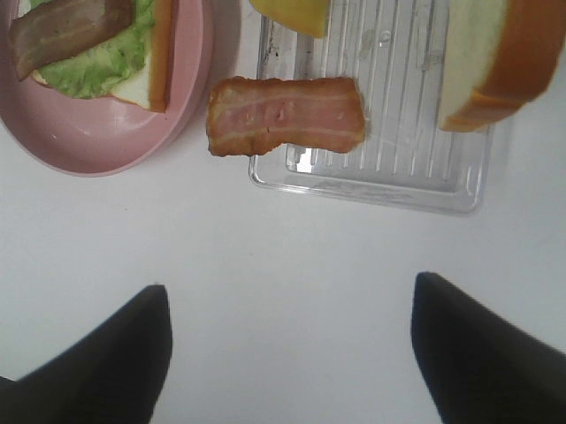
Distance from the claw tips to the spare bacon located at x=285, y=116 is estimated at 7.4 in.
